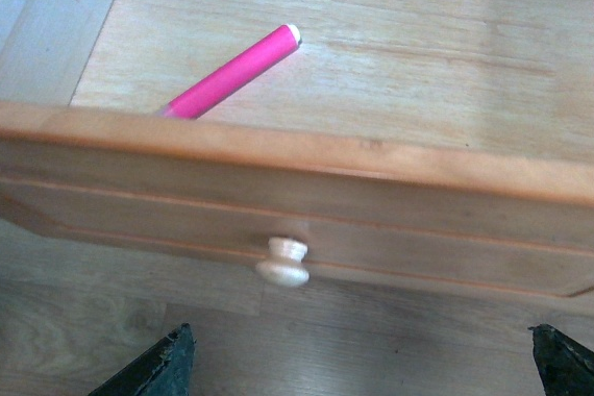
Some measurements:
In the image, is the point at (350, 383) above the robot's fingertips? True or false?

False.

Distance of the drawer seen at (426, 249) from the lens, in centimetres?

In camera coordinates, the drawer seen at (426, 249) has a depth of 17.7 cm.

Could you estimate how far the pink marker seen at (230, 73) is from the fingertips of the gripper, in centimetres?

Measured from the fingertips, the pink marker seen at (230, 73) is 21.6 cm away.

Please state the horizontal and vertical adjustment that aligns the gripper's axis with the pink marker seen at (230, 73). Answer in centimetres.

The alignment correction needed for the pink marker seen at (230, 73) in the gripper's own frame is 6.7 cm to the left and 3.2 cm up.

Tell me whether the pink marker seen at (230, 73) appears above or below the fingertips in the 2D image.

In the 2D image, the pink marker seen at (230, 73) is above the fingertips.

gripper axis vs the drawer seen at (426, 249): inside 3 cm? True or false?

False

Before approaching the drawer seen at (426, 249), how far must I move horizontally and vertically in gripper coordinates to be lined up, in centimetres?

The in-plane displacement from the gripper axis to the drawer seen at (426, 249) amounts to 3.6 cm to the right and 2.2 cm down.

